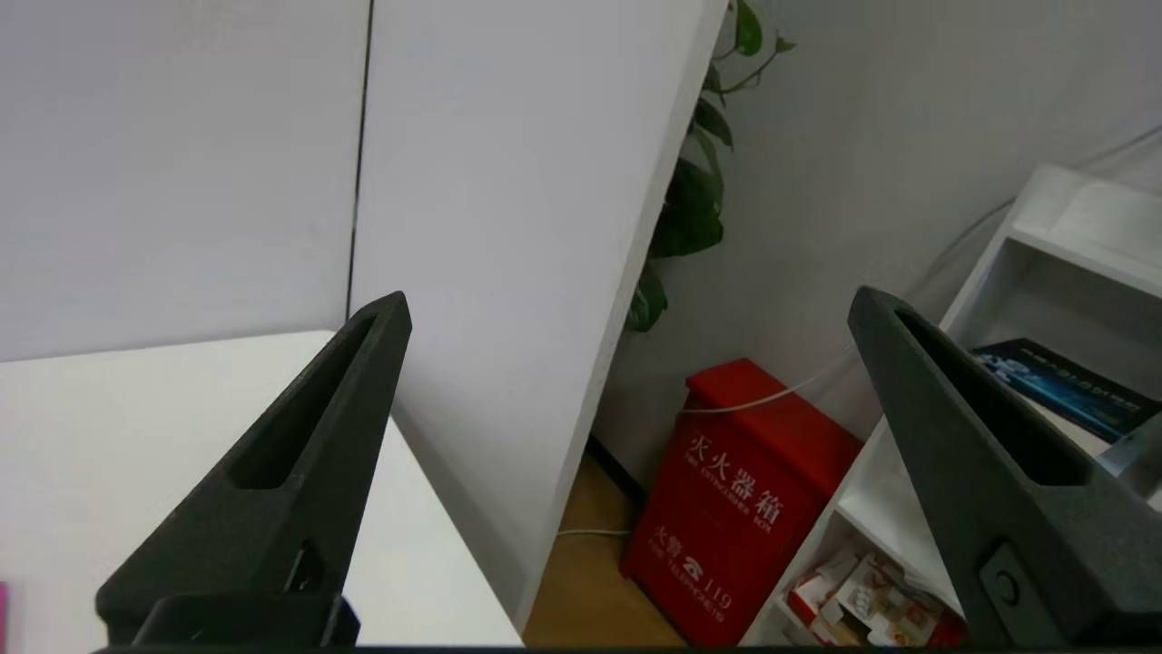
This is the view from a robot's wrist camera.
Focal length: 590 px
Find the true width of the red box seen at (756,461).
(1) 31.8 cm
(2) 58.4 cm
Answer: (1)
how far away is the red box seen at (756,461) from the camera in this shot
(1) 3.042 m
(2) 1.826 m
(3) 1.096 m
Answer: (3)
